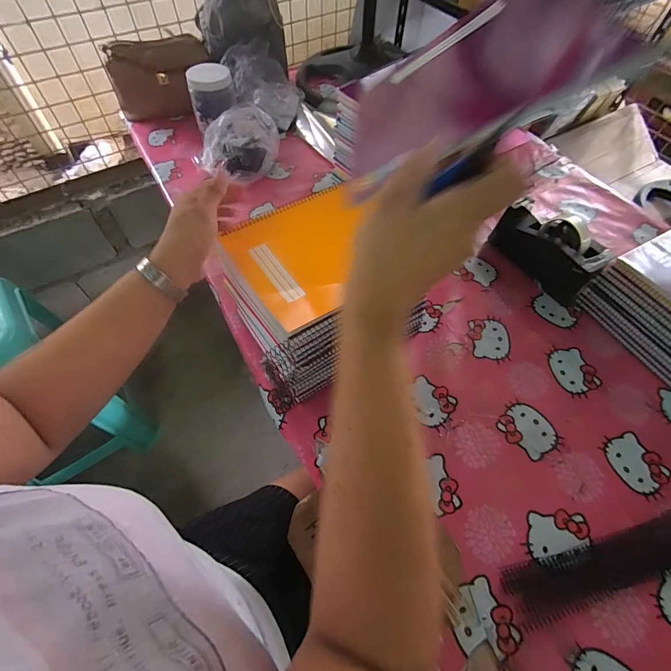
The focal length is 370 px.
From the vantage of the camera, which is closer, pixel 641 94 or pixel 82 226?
pixel 82 226

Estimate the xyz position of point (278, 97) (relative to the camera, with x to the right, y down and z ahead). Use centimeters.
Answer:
(-13.9, -58.6, 90.6)

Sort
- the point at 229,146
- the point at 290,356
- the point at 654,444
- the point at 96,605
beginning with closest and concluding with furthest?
the point at 96,605
the point at 290,356
the point at 654,444
the point at 229,146

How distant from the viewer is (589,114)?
4.359 ft

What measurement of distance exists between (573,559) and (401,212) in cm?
49.3

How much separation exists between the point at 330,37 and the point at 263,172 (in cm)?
70.0

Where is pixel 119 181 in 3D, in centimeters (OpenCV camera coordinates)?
(-67.0, -47.6, 114.0)

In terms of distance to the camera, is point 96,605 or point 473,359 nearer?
point 96,605

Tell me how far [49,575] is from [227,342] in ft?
3.923

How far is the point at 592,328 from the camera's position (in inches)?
25.22

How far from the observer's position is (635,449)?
530 millimetres

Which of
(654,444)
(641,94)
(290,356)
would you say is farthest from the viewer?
(641,94)

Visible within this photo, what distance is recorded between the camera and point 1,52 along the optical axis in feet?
2.715

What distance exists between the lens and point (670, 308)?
545 millimetres

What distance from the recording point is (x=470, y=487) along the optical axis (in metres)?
0.502

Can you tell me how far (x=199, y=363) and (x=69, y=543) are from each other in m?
1.160

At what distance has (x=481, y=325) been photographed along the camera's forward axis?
645mm

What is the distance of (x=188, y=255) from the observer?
0.401 m

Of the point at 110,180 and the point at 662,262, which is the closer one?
the point at 662,262

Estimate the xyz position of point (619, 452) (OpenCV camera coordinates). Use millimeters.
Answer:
(407, 168, 527)

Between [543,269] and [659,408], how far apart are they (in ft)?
0.924

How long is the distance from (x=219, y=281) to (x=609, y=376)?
0.683 m

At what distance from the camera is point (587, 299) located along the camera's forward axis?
639 millimetres
